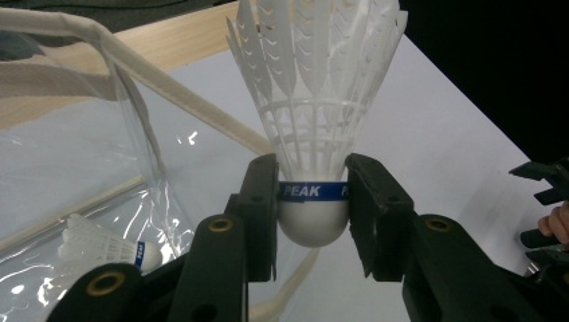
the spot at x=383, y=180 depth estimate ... 8.7 cm
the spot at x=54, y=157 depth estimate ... 29.8 cm
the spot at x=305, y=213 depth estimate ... 9.2 cm
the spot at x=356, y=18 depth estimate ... 8.4 cm
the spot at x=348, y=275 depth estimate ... 33.0 cm
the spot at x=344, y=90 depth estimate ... 9.0 cm
